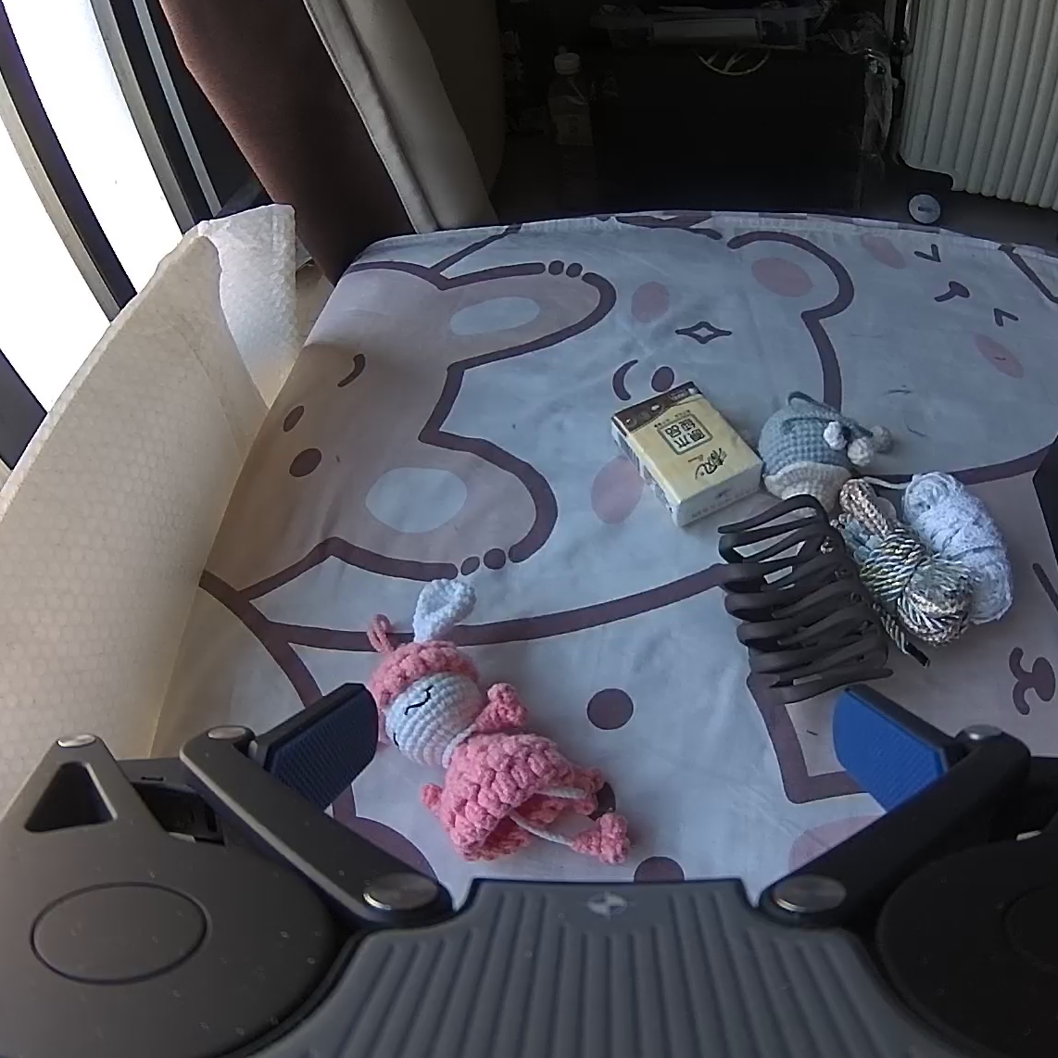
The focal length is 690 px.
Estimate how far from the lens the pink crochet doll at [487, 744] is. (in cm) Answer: 27.3cm.
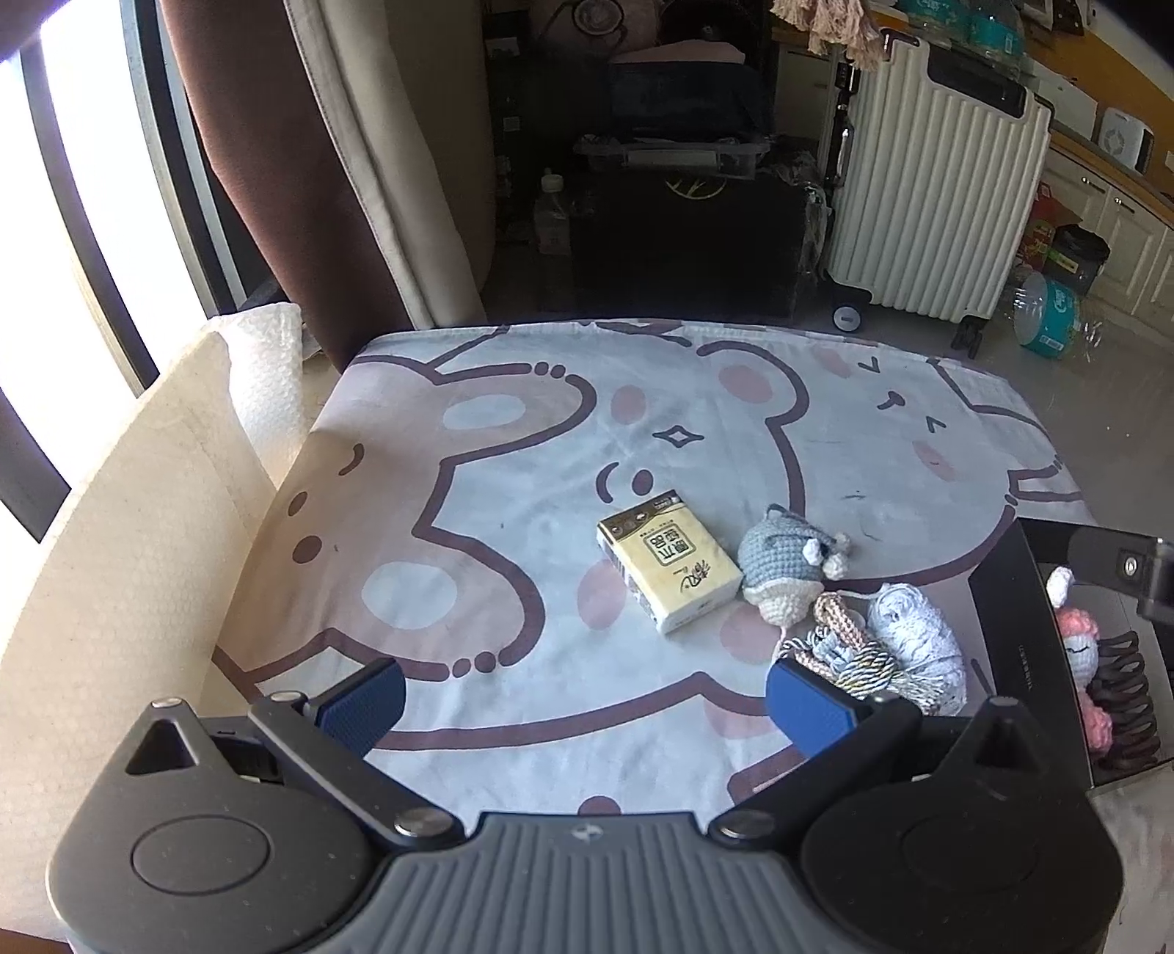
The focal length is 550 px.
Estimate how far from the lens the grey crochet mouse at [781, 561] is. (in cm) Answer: 28.1cm.
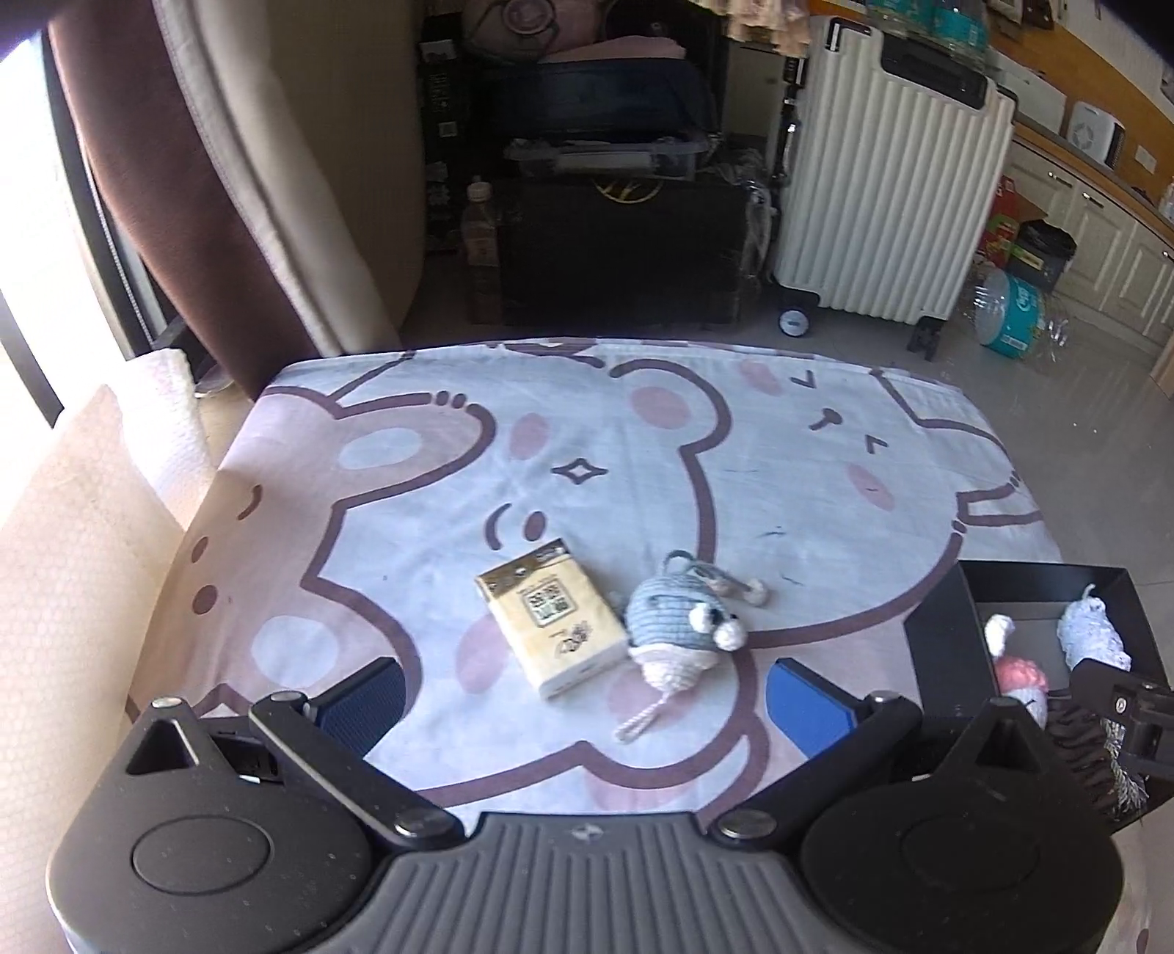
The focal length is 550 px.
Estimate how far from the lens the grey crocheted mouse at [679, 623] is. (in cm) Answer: 25.9cm.
